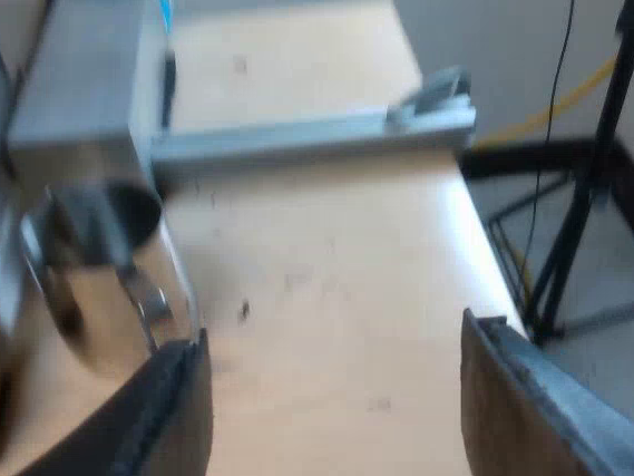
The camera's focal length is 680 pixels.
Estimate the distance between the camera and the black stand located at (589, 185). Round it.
0.95 m

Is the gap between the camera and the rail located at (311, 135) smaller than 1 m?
yes

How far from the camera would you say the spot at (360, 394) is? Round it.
0.37 m

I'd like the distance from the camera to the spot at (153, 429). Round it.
0.09 m

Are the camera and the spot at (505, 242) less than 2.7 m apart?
yes

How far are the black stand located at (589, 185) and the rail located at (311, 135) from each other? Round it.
0.60 m

